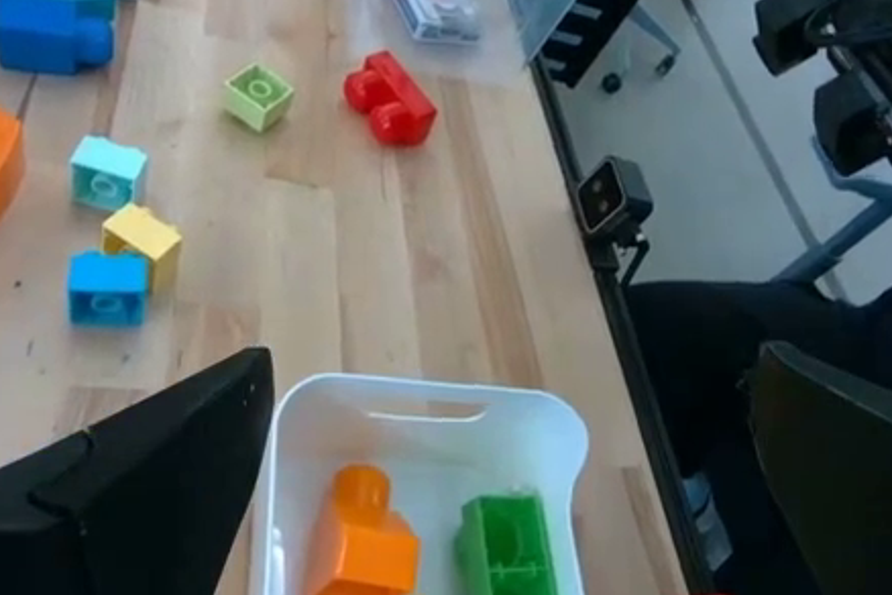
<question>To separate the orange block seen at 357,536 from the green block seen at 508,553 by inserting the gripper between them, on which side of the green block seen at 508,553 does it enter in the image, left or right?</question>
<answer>left</answer>
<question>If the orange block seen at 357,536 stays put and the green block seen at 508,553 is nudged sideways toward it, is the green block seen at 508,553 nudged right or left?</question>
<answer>left</answer>
